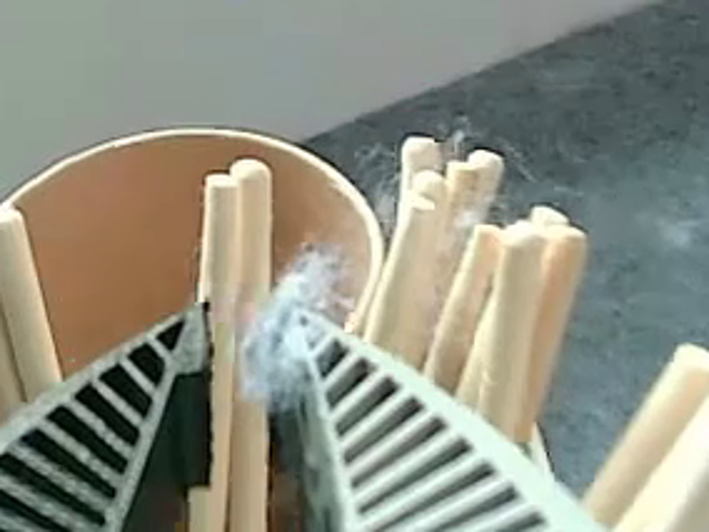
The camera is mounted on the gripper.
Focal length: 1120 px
sensor-to-spot at (21, 31) distance (inches) = 16.6
farthest of the spot at (343, 408) and the spot at (590, 248) = spot at (590, 248)
the spot at (607, 325) distance from the spot at (173, 56) (inches) = 8.1
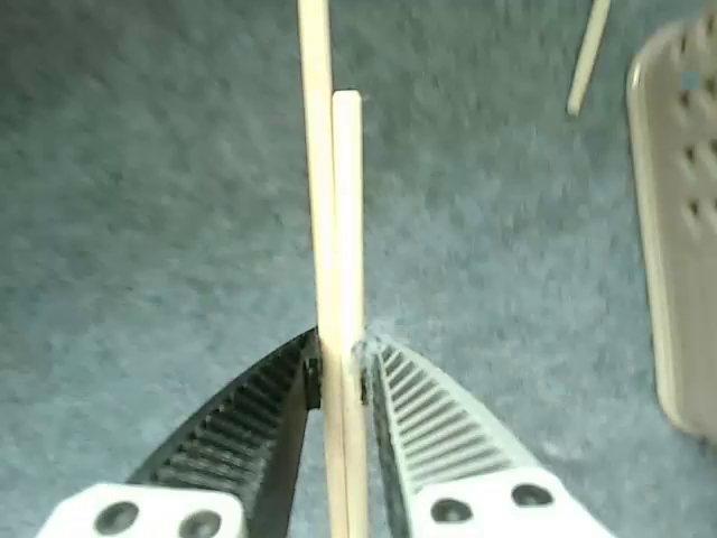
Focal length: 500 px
sensor-to-spot at (281, 77) distance (inches) = 8.5
the spot at (82, 18) distance from the spot at (132, 155) (inches) = 2.5
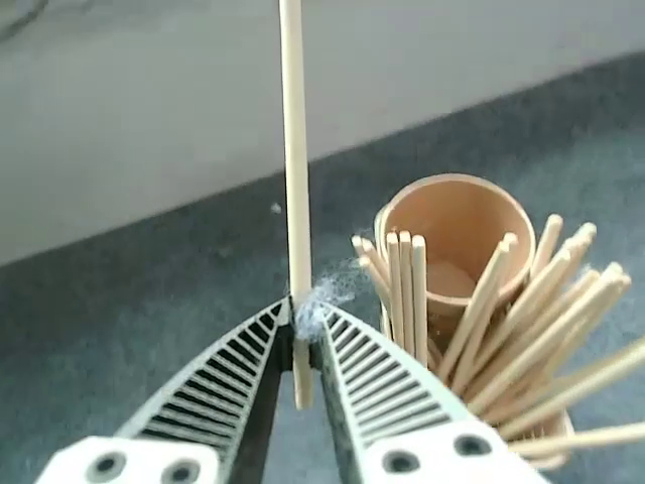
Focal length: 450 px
sensor-to-spot at (352, 406) distance (inches) = 3.7
the spot at (622, 232) distance from the spot at (66, 324) (inches) = 20.4
